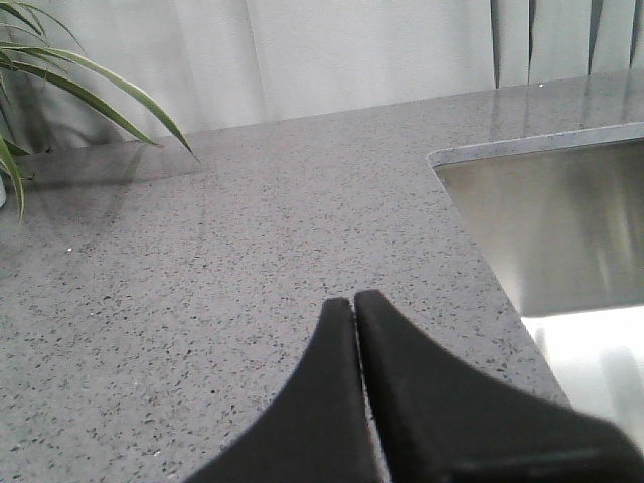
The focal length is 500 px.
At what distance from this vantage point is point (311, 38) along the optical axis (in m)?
0.59

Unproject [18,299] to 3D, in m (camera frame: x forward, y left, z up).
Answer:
(0.341, 0.202, -0.056)

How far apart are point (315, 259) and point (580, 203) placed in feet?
0.87

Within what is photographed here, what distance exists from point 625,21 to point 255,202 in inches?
18.88

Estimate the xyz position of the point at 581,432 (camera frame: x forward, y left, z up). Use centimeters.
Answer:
(5.9, -3.2, -2.6)

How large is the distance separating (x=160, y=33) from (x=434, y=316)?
0.49m

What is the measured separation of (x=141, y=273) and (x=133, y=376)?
106 millimetres

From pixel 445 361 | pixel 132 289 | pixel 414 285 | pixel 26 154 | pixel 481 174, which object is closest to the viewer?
pixel 445 361

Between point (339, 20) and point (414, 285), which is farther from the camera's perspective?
point (339, 20)

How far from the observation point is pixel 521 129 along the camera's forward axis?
47.9cm

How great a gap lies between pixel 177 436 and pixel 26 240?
28.6 cm

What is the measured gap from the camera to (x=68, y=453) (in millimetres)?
220

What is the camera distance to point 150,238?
0.39 meters

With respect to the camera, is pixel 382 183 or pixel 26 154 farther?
pixel 26 154

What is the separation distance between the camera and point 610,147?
1.483ft

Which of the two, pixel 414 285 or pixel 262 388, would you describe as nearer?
pixel 262 388

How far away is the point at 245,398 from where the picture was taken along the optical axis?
0.764 ft

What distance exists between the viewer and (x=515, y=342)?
0.791 ft

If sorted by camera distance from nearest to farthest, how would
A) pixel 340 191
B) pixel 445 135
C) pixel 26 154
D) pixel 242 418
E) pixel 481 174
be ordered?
1. pixel 242 418
2. pixel 340 191
3. pixel 481 174
4. pixel 445 135
5. pixel 26 154

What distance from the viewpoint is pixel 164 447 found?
8.51 inches

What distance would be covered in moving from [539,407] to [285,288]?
0.24 meters

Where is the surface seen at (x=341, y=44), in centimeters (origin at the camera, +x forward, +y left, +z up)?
(59.0, -3.5, 20.7)

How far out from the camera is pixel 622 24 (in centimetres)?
56.8
